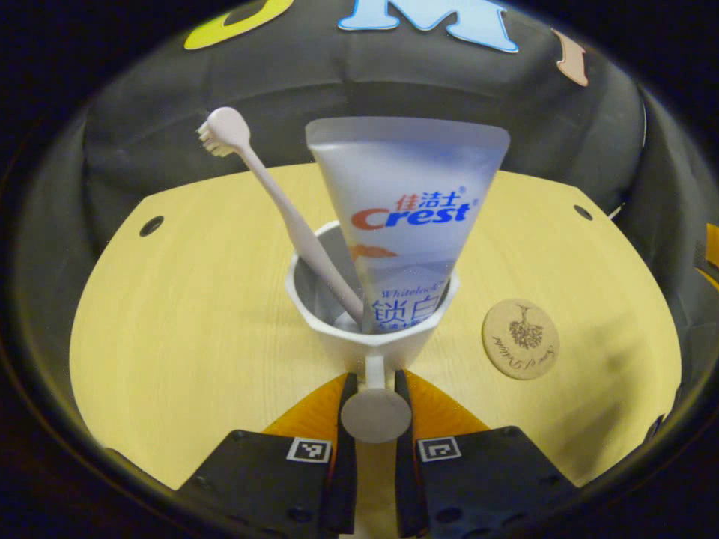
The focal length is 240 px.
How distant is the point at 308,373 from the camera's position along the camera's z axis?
0.579 ft

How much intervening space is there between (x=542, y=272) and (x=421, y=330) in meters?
0.264

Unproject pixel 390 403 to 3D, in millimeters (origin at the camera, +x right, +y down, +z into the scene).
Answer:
(12, 63, 84)

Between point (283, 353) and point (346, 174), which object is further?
point (283, 353)

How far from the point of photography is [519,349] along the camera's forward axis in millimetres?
183

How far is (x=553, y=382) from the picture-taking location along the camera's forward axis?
0.154 metres

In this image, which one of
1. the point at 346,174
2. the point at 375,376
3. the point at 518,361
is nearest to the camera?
the point at 346,174

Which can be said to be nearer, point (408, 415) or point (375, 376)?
point (408, 415)

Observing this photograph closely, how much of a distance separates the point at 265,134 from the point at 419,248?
20.04 inches

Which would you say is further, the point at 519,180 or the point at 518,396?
the point at 519,180

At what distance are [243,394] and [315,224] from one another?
0.782 ft

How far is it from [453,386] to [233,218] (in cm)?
36.8

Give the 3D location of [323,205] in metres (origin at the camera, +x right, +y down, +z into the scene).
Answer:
(-0.052, -0.106, 0.335)

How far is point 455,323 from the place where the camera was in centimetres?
20.9

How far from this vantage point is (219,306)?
21.8 centimetres

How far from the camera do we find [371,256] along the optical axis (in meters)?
0.078

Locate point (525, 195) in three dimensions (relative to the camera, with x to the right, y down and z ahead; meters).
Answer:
(0.344, -0.180, 0.392)

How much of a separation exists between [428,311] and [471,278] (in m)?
0.168

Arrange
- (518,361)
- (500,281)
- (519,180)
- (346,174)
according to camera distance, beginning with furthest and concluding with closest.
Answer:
(519,180) → (500,281) → (518,361) → (346,174)

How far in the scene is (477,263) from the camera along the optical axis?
0.259 metres

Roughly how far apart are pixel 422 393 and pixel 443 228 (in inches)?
3.71

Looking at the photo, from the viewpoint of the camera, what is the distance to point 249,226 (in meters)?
0.303

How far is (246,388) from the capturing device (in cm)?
16.3
